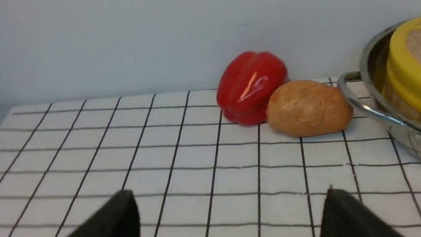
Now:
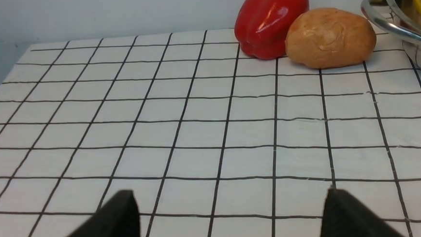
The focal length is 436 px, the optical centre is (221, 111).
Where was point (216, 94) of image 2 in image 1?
[200, 164]
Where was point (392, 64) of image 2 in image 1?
[370, 133]
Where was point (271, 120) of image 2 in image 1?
[255, 193]
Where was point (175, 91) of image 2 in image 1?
[159, 161]
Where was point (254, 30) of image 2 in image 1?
[235, 99]
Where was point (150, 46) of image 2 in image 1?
[133, 109]
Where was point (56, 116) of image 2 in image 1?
[40, 190]
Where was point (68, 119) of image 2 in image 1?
[51, 193]
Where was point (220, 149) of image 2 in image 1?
[205, 228]
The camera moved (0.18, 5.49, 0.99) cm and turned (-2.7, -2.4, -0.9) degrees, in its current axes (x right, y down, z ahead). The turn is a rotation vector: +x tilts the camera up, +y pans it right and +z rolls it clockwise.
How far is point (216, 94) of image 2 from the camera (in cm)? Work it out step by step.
Match in image 1: (200, 164)
Lens distortion: small
With the camera's turn undone = (200, 164) rotated by (2.7, 2.4, 0.9) degrees = (218, 143)
Parallax in y = 143 - 94 = 49 px
Pixels from centre = 143 - 111 = 32 px
Depth = (focal length * move down - pixels from centre * move ahead) / parallax = (436 * 5.49 - 32 * 0.99) / 49 = (2393.64 - 31.68) / 49 = 2361.96 / 49 = 48.2 cm
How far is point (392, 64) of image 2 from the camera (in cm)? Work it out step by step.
Match in image 1: (370, 133)
Lens distortion: small
With the camera's turn undone = (370, 133) rotated by (2.7, 2.4, 0.9) degrees = (390, 115)
Parallax in y = 115 - 64 = 51 px
Pixels from centre = 115 - 111 = 4 px
Depth = (focal length * move down - pixels from centre * move ahead) / parallax = (436 * 5.49 - 4 * 0.99) / 51 = (2393.64 - 3.96) / 51 = 2389.68 / 51 = 46.9 cm
